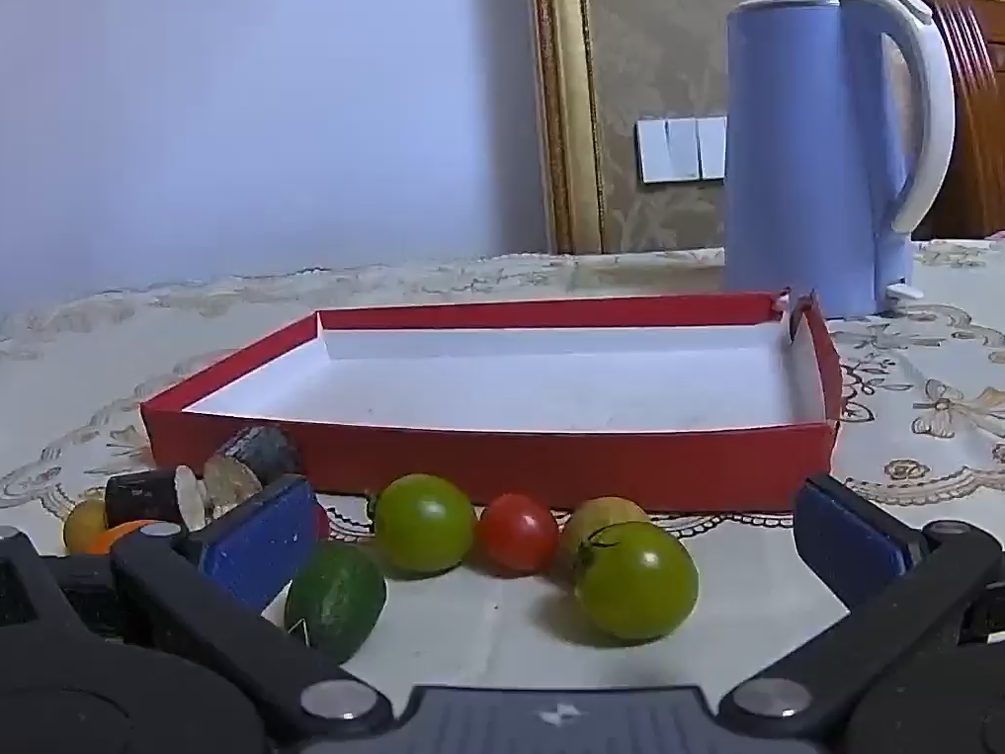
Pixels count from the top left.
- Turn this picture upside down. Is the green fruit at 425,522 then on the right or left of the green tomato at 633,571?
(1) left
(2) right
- 2
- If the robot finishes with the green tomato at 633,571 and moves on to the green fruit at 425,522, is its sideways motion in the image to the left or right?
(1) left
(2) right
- 1
